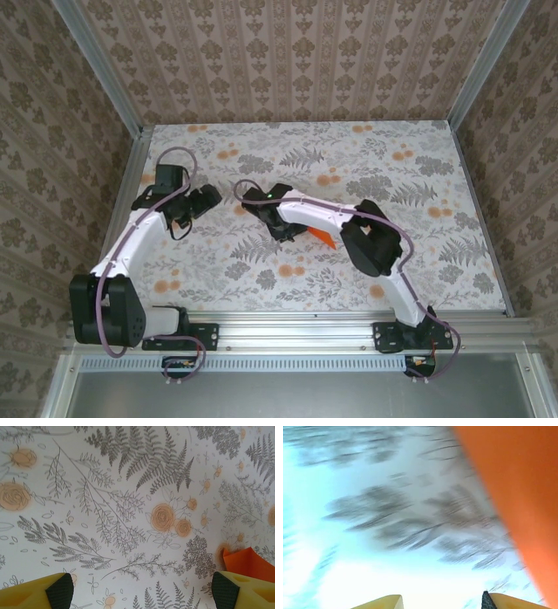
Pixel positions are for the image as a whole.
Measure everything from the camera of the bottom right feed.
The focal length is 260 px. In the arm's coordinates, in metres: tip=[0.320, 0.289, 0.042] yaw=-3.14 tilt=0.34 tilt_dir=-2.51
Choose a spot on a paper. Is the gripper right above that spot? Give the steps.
Paper: pixel (538, 468)
Where the gripper would land: (426, 566)
Error right in the image ≈ 0.049 m
Error up in the image ≈ 0.046 m
Image right, in the arm's axes = (cos(yaw), sin(yaw)) = (cos(-3.14), sin(-3.14)) = (-1.000, -0.002)
Image up, in the arm's axes = (-sin(yaw), cos(yaw)) = (0.002, -1.000)
Move = error right × image right + error up × image up = 0.049 × (-1.000, -0.002) + 0.046 × (0.002, -1.000) = (-0.049, -0.046) m
Goal = tip + move = (0.320, 0.289) + (-0.049, -0.046) = (0.271, 0.243) m
Length of the move = √((-0.049)² + (-0.046)²) = 0.067 m
Lined up (within 0.02 m)? 0.067 ≥ 0.02, so no
